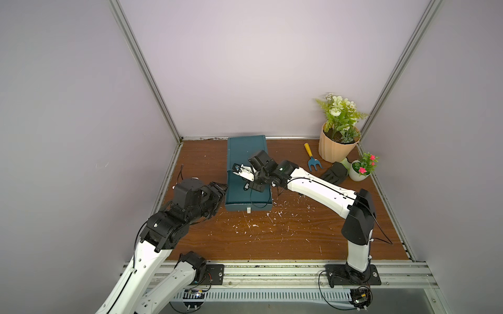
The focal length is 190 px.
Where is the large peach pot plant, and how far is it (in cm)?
(340, 133), 103.1 cm
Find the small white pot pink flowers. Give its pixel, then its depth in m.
(359, 170), 0.930 m
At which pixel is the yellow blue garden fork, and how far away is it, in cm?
(312, 161), 110.6 cm
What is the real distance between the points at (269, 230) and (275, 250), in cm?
8.4
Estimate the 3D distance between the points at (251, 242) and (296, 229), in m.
0.213
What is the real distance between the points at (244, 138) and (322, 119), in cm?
52.5
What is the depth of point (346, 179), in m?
1.036
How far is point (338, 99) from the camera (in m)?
0.936
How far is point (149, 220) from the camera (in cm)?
45.8
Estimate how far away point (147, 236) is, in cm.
43.4
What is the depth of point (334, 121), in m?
0.964
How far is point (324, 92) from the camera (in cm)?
99.3
